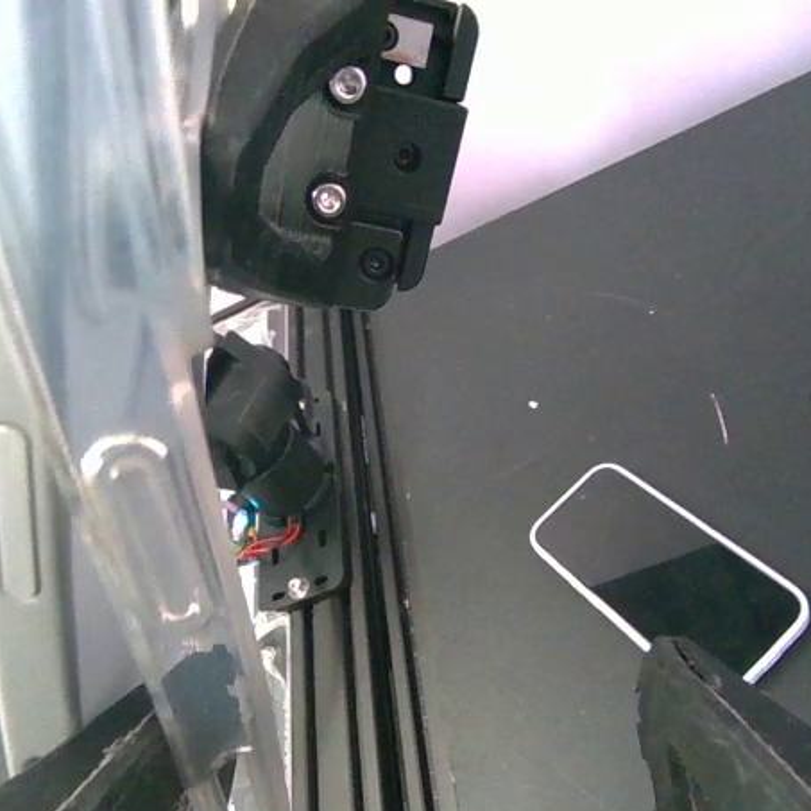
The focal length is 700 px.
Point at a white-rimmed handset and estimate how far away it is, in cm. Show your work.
Location: (661, 573)
Edges: (554, 504), (777, 656)
Size in pixels = √((777 − 554)² + (656 − 504)²) = 270 px
Actual size ≈ 15.7 cm
Distance from the camera = focal length × actual size / size in pixels = 700 × 15.7 / 270 = 40.7 cm
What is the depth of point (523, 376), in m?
0.544
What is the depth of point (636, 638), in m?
0.383
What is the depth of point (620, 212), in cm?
61.6
